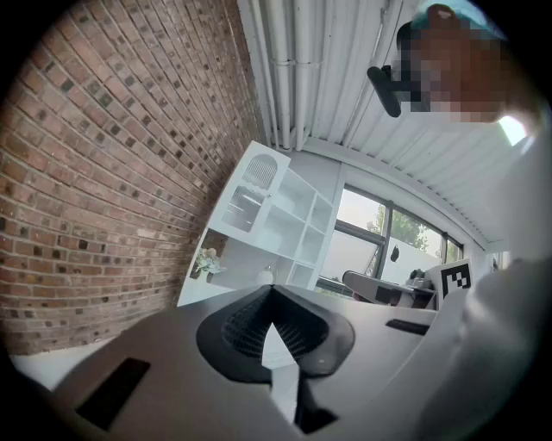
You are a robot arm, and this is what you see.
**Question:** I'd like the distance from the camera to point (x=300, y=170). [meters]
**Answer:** approx. 1.669 m

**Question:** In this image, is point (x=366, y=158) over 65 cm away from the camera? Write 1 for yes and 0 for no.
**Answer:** 1

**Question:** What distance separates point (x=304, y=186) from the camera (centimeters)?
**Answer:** approx. 111.6 cm

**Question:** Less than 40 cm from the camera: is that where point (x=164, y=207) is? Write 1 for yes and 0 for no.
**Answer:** 0

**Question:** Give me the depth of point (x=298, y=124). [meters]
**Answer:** approx. 1.137 m

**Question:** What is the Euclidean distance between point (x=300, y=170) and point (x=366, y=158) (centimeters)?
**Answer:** approx. 98.5 cm

